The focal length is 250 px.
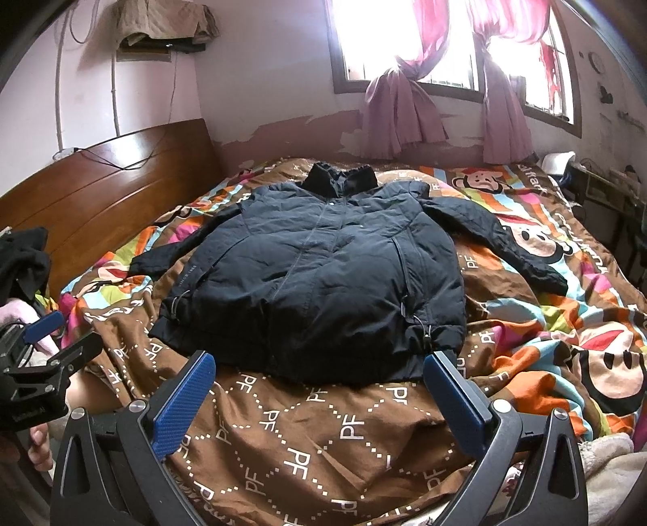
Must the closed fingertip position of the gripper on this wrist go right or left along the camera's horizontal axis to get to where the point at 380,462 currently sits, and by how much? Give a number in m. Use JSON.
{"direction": "right", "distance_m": 0.057}

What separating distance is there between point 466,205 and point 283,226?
43.7cm

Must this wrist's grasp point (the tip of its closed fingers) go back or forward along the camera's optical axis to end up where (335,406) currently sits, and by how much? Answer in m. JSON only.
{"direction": "forward", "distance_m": 0.129}

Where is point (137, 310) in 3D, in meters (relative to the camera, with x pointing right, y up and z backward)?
(-0.363, -0.058, -0.395)

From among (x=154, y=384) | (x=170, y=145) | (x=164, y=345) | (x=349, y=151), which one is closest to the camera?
(x=154, y=384)

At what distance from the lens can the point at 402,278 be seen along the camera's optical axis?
355mm

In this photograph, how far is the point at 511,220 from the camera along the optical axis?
2.122 feet

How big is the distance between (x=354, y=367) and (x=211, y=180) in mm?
1514

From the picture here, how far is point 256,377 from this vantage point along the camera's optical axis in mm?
323

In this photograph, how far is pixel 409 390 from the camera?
0.253m

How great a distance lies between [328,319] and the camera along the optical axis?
319 millimetres

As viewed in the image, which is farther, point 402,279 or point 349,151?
point 349,151

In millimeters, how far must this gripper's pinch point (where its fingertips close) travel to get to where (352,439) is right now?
153

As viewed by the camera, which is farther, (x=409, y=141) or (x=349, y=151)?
(x=349, y=151)

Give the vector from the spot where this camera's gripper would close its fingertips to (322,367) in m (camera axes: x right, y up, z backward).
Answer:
(0.002, -0.075, -0.177)

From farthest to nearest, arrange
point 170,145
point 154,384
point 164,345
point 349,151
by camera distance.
1. point 349,151
2. point 170,145
3. point 164,345
4. point 154,384

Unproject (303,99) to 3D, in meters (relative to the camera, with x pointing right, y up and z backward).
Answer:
(-0.099, 1.065, -1.173)

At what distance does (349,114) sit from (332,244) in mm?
1136

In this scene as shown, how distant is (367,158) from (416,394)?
4.337ft

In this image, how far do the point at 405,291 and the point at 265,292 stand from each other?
205mm

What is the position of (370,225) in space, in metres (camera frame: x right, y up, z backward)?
(0.107, 0.118, -0.516)

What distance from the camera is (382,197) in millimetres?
622

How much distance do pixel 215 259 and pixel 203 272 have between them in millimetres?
35

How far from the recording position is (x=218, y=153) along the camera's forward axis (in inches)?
57.23

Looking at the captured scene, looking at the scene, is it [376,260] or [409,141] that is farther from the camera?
[409,141]

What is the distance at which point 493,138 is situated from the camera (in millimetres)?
975

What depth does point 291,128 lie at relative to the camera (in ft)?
4.252
